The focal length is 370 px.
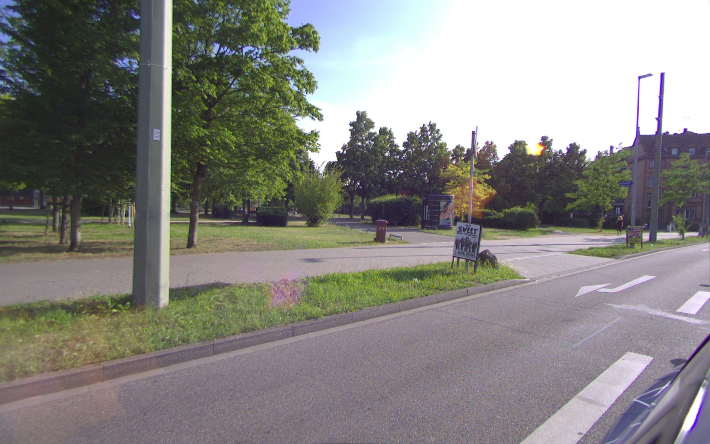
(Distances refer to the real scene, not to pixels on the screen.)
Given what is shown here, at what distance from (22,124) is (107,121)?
5.44ft

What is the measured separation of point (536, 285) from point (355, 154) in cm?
3953

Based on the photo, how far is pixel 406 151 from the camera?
5637cm

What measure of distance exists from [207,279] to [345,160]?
42.7 meters

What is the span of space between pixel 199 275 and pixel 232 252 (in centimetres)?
308

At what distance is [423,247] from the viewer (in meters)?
13.7

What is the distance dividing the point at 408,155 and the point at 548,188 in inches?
808

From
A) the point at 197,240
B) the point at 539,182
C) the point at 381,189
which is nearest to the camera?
the point at 197,240

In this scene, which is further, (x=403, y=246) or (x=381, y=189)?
(x=381, y=189)

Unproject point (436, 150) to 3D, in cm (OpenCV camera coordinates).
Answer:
(1133, -847, 4802)

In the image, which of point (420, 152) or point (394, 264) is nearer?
point (394, 264)

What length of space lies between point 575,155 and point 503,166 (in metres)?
10.5

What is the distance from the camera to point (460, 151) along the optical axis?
5080 cm

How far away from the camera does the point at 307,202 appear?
1123 inches

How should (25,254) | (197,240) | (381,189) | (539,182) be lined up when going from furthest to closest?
(539,182)
(381,189)
(197,240)
(25,254)

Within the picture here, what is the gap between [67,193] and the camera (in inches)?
363

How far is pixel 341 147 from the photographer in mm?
48119

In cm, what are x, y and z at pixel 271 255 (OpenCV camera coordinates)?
(-215, 98, 998)

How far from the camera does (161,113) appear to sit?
16.3 ft

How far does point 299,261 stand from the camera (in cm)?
916

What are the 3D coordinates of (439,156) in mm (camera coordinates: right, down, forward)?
(12019, -7973, 49658)

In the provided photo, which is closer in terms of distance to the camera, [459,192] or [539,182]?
[459,192]

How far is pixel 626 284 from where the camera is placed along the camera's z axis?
838cm
